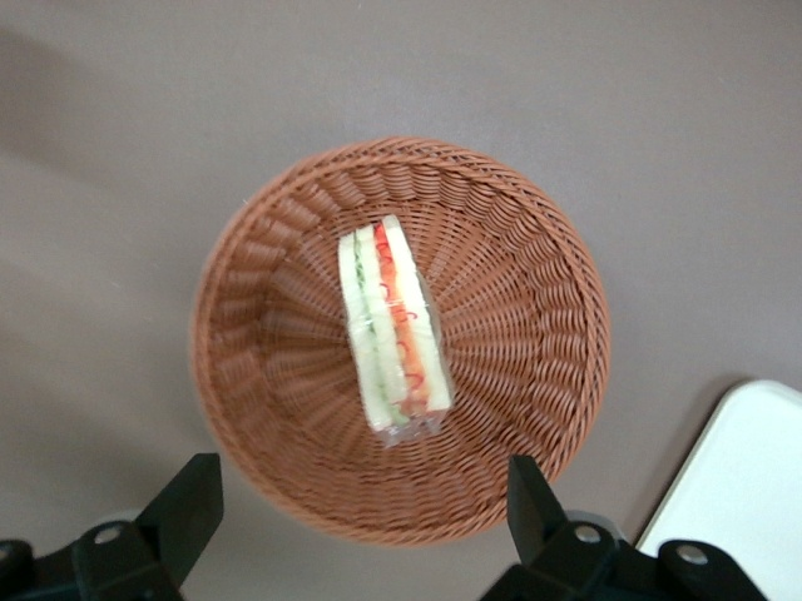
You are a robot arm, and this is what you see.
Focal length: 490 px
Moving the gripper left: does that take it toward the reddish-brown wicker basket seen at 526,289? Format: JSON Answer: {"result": false}
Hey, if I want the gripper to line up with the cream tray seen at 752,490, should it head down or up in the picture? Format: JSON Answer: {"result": "down"}
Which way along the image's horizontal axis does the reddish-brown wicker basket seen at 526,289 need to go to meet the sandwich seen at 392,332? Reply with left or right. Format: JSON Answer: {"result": "left"}
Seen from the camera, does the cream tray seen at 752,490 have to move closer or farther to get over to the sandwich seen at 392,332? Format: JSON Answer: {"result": "closer"}
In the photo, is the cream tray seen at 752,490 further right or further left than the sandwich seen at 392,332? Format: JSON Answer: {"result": "right"}
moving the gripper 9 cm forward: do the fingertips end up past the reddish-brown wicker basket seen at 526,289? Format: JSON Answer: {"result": false}
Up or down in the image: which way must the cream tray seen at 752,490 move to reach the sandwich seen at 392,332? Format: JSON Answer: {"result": "up"}
